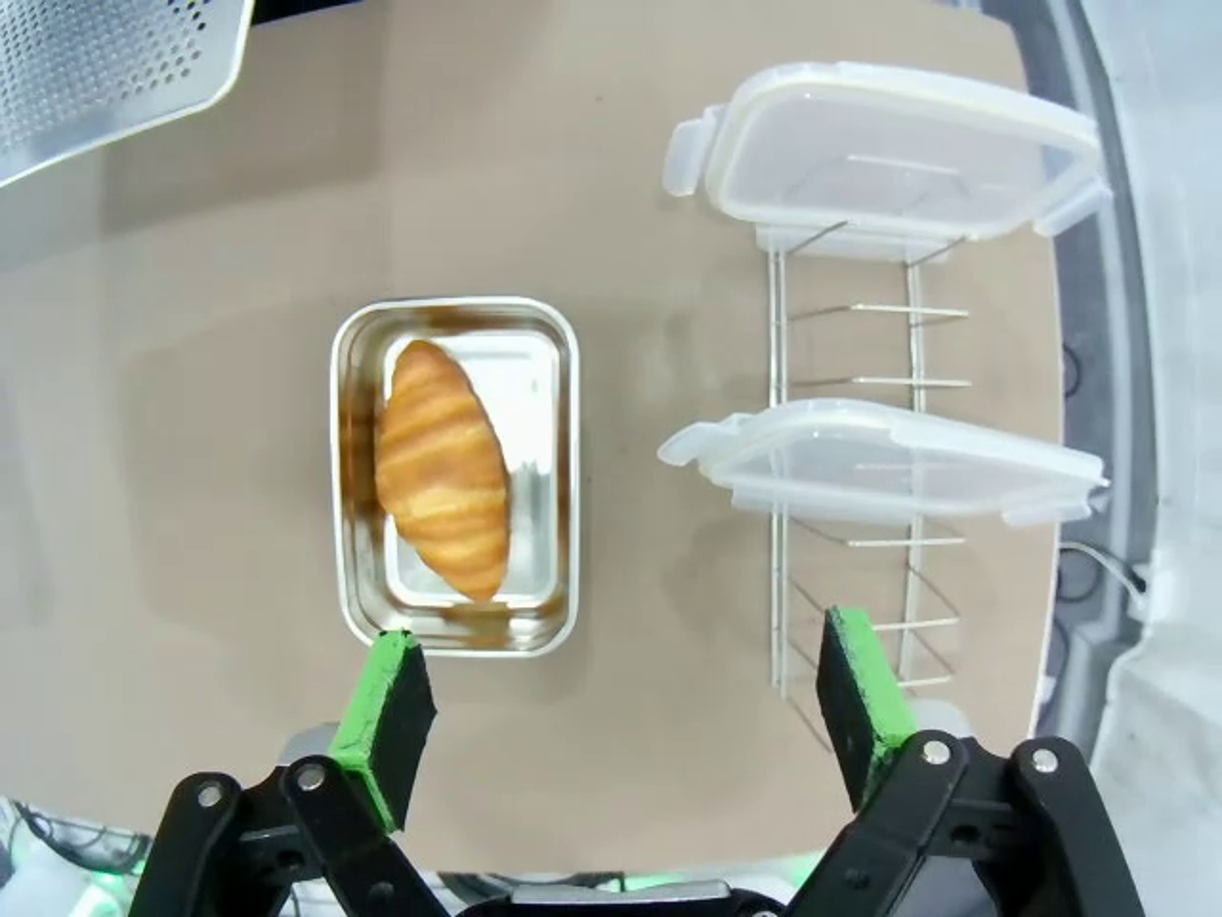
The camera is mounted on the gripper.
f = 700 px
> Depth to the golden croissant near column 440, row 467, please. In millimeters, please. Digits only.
349
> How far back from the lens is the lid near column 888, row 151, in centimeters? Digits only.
28
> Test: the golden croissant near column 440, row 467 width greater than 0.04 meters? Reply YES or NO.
YES
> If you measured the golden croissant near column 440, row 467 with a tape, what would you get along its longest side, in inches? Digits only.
5
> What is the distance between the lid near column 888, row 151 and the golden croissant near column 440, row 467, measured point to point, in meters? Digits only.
0.27
